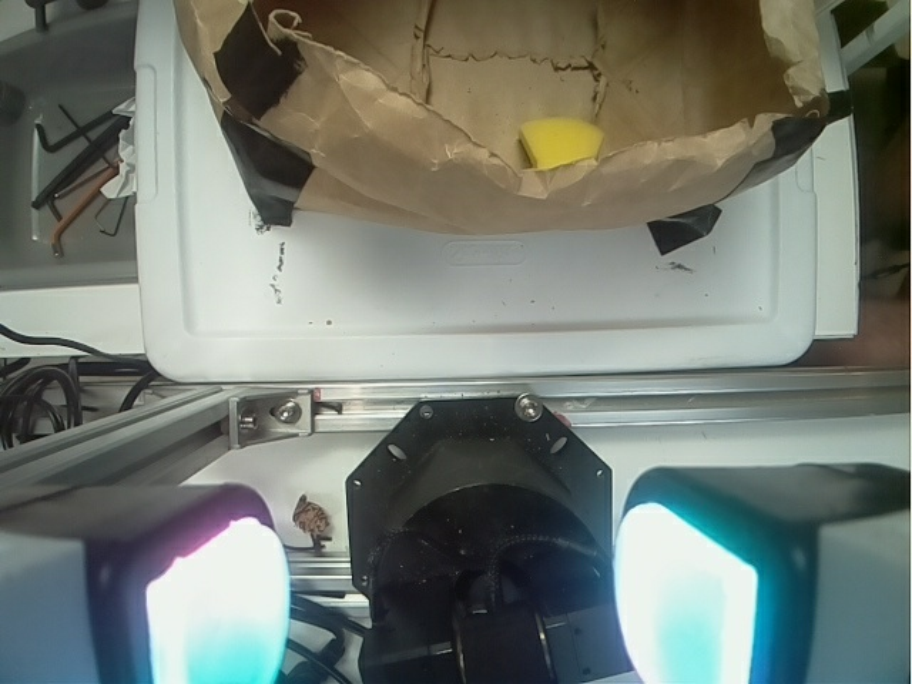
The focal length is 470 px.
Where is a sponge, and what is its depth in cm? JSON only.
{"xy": [559, 140], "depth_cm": 24.8}
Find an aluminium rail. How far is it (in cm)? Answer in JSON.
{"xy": [670, 403], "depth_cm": 28.6}
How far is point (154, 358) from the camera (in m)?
0.284
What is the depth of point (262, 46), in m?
0.147
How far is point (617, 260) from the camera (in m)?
0.285
